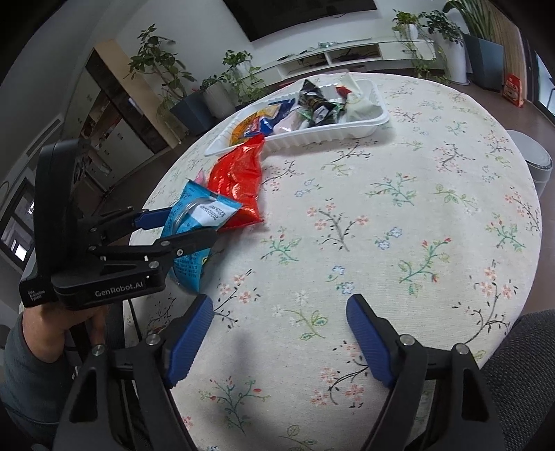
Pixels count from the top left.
Query: How far off is point (137, 374) from whoever took this picture, in inches? A rough figure will do. Spell it out.
Result: Two inches
Query: How far off is point (287, 122) from whoever took this picture, in inches? A rough figure will do. Spell it out.
Result: Eleven inches
Query: How far off is point (261, 362) from whoever took this picture, in inches? A rough figure will do. Spell it out.
Result: Five inches
Query: How far off is point (163, 254) from whoever took this picture, in inches? A rough figure will do. Spell it out.
Result: Five inches
Query: How far off is point (164, 78) from whoever took this picture, in inches? A rough figure will do. Spell it out.
Result: Seventy-six inches
Query: How far off is point (283, 281) from whoever took this picture, in inches? A rough figure will do. Spell it out.
Result: Six inches
Query: How far is point (331, 326) from where the picture was taken, in inches? A rough figure will do. Spell it out.
Result: Five inches
Query: I want to know how far point (164, 78) is from point (163, 254). (Unit: inches) A rough figure will do. Spell it out.
Result: One hundred twenty-six inches
